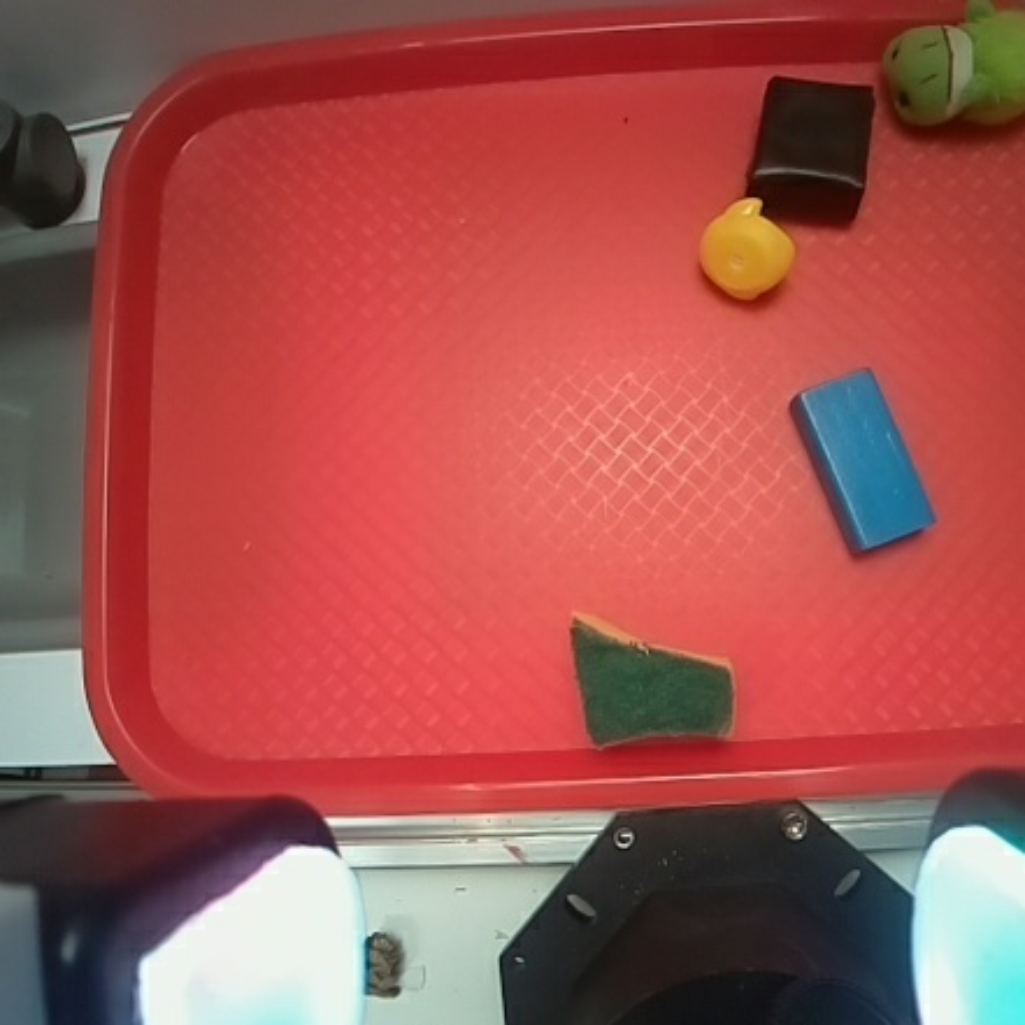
Q: What's the minimum gripper opening that fits around the blue block at (858, 461)?
A: roughly 0.032 m
Q: What is the longest dimension of the blue block at (858, 461)?
A: My estimate is 0.061 m.
Q: Could you tell me the width of the yellow duck?
A: Best guess: 0.030 m.
Q: How far would I have to move to get from the red tray at (373, 421) to the green plush toy at (984, 66) in a straight line?
A: I get 0.264 m.
